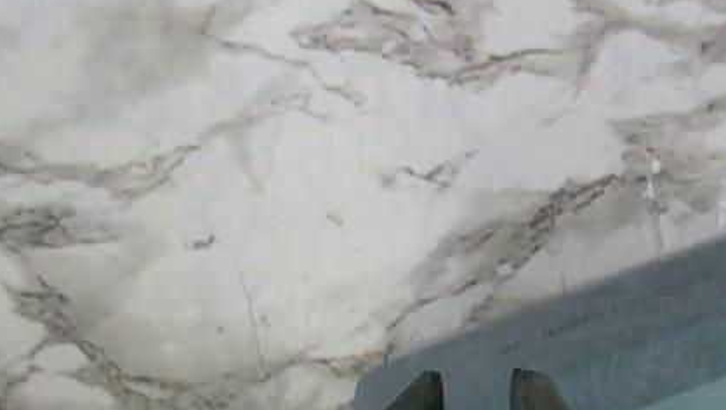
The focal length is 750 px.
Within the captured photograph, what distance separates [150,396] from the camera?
0.902 ft

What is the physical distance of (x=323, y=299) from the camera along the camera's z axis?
27.1cm

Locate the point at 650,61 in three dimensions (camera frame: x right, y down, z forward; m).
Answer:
(0.104, -0.053, 0.267)

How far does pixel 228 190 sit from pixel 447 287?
0.274 feet

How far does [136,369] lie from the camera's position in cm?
27.7

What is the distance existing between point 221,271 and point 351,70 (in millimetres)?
84

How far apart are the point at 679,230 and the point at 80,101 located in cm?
21.6

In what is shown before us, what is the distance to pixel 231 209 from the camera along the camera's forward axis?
279 millimetres

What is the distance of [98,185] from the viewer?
0.935 feet

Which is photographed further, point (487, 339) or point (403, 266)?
point (403, 266)

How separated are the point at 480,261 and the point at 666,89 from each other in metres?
0.093

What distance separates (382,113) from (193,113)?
0.215 ft

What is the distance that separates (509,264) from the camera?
0.869ft

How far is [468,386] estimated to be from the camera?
19.8 centimetres

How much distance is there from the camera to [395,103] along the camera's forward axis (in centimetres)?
27.6

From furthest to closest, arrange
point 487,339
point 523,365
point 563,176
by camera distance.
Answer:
point 563,176 → point 487,339 → point 523,365

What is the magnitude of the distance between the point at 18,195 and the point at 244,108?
0.082 m

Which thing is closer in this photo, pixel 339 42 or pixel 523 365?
pixel 523 365

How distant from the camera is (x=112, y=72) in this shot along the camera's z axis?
28.9 cm

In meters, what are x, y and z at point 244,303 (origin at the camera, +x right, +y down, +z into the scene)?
(-0.040, 0.035, 0.275)

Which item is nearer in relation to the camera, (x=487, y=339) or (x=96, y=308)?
(x=487, y=339)

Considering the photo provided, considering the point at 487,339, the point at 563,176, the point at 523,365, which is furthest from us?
the point at 563,176

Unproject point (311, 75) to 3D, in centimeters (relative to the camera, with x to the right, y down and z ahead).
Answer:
(-1.6, -4.5, 28.0)
